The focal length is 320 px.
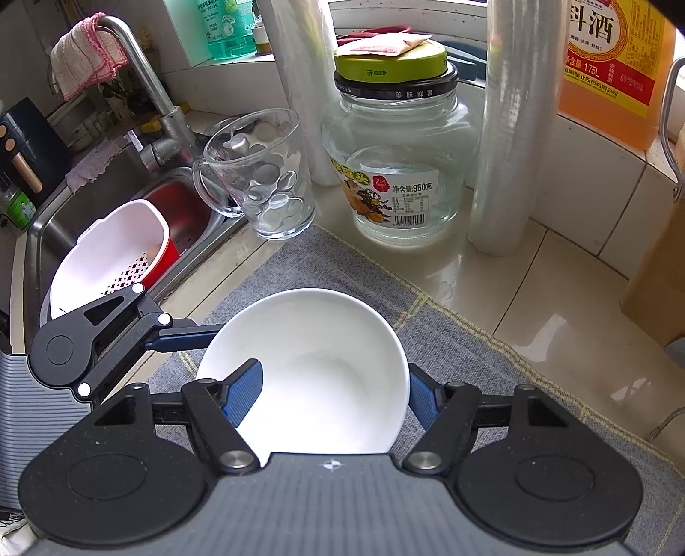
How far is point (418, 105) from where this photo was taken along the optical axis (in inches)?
6.22

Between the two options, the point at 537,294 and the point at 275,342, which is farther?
the point at 537,294

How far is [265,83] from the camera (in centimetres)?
35.9

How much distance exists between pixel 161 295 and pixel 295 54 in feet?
0.790

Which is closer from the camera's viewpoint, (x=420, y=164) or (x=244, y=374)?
(x=244, y=374)

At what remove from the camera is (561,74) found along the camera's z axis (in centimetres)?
10.5

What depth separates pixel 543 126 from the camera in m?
0.135

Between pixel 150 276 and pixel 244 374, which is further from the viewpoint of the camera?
pixel 150 276

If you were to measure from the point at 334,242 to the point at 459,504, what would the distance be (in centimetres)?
23.3

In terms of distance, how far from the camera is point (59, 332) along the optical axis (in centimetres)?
12.5

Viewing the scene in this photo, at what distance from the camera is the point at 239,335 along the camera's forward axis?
150 mm

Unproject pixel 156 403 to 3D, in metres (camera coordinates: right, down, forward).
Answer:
(-0.049, 0.031, 0.077)

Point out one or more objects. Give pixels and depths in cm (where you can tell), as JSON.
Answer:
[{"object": "red basin", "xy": [184, 210], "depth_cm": 36.0}, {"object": "steel sink", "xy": [86, 214], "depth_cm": 59.7}, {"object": "white colander", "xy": [107, 257], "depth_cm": 38.9}, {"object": "pale tiled counter", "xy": [535, 291], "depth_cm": 20.7}, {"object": "glass jar", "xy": [398, 158]}, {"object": "grey cloth", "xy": [471, 355], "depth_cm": 18.7}]

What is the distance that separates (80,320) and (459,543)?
18.8 cm

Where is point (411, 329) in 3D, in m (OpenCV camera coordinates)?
(0.053, 0.024, 0.208)

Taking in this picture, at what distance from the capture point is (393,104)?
0.159 m

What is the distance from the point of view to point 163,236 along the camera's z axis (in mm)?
330

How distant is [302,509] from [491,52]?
0.674 ft
